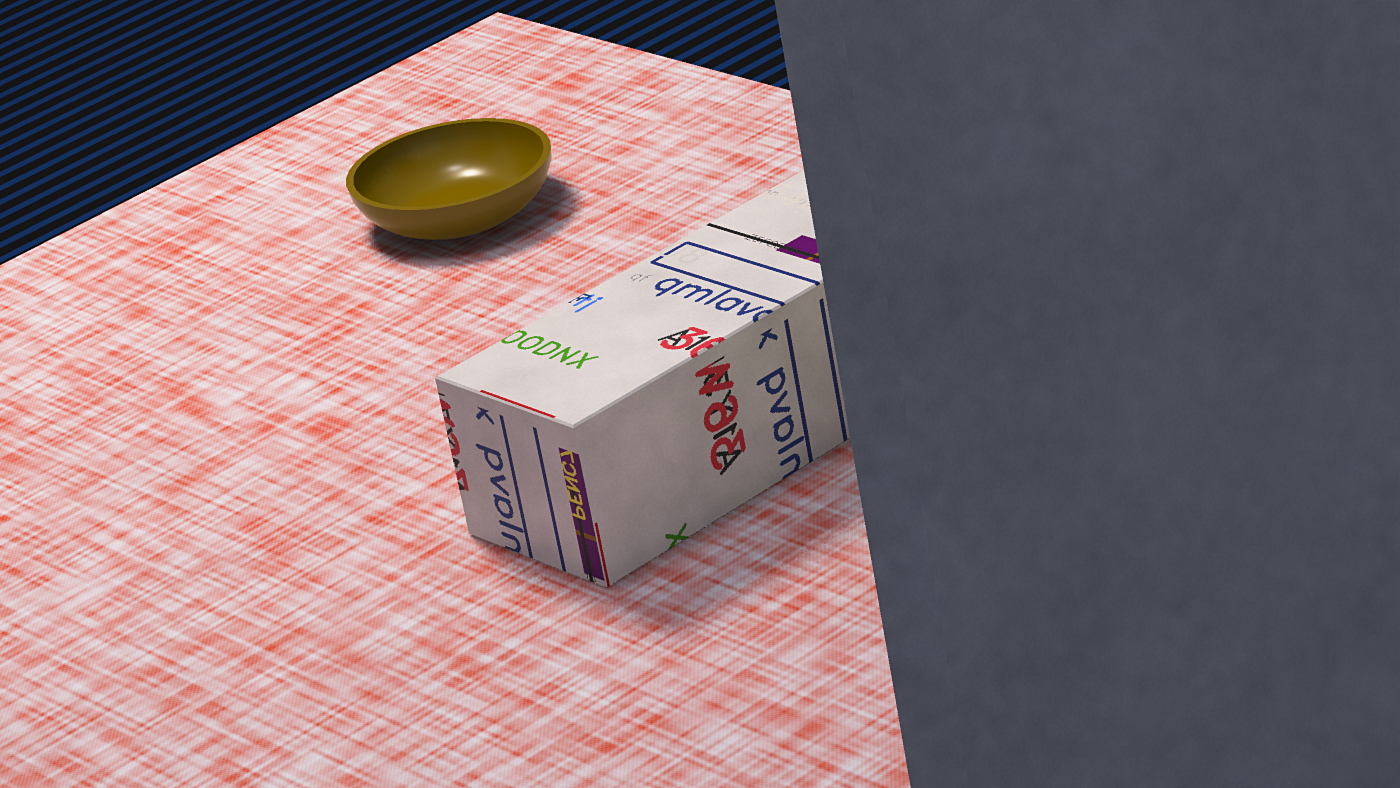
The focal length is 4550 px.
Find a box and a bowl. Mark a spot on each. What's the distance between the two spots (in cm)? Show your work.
Box: at (653, 397), depth ≈ 153.3 cm
Bowl: at (451, 177), depth ≈ 184.9 cm
Difference across the image ≈ 12.3 cm
Depth difference = 184.9 − 153.3 = 31.6 cm
Total distance = √(difference across the image² + depth difference²) = √(12.3² + 31.6²) = 33.9 cm
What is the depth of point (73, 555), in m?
1.62
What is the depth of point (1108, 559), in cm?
105.7
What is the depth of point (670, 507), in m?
1.55
